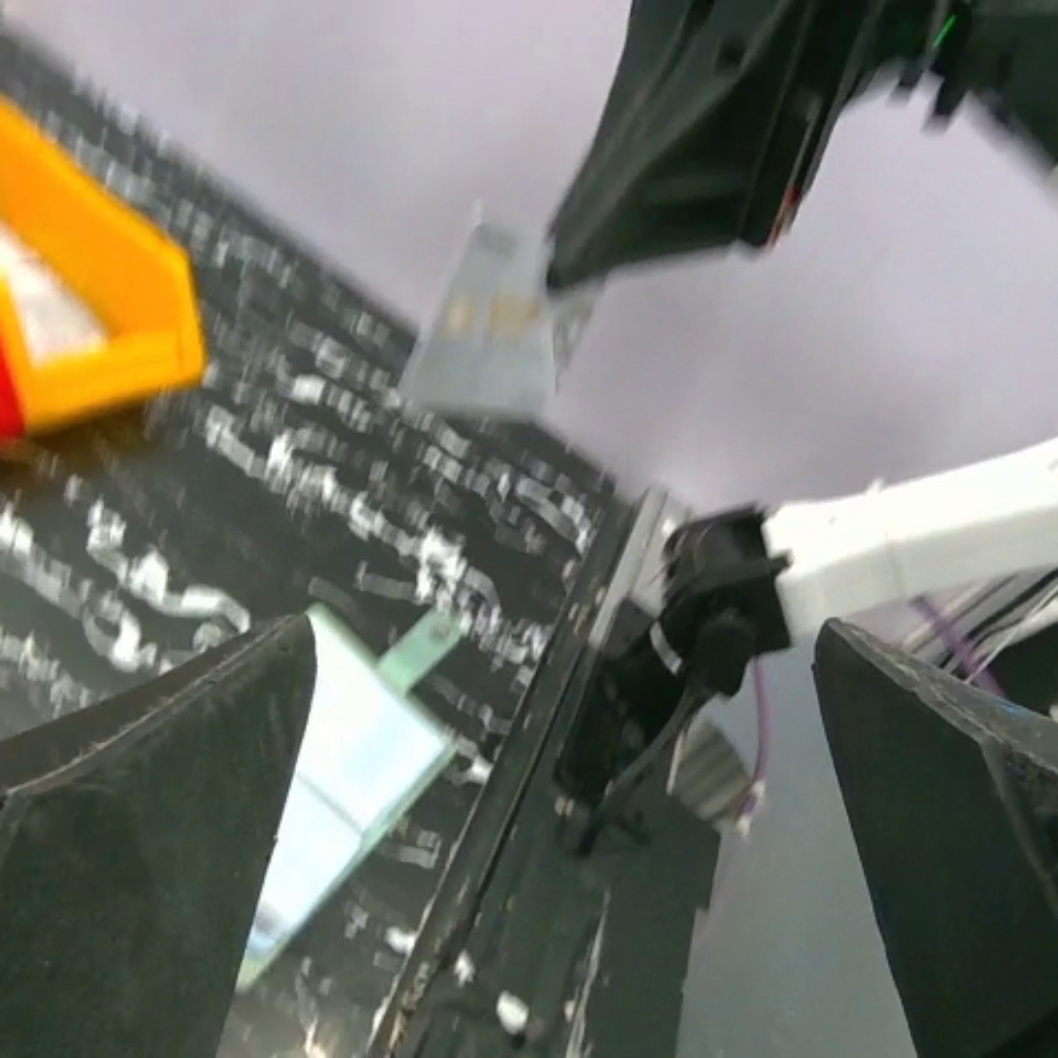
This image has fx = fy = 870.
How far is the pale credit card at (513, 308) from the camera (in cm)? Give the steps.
True size ≈ 5.4 cm
Edges: (465, 413), (545, 240)
Size in the image = √((545 − 465)² + (413 − 240)²) = 191 px
Depth = focal length × true size / size in the image = 870 × 5.4 / 191 = 24.6 cm
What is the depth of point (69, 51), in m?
0.747
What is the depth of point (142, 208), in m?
0.637
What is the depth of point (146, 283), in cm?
48.4
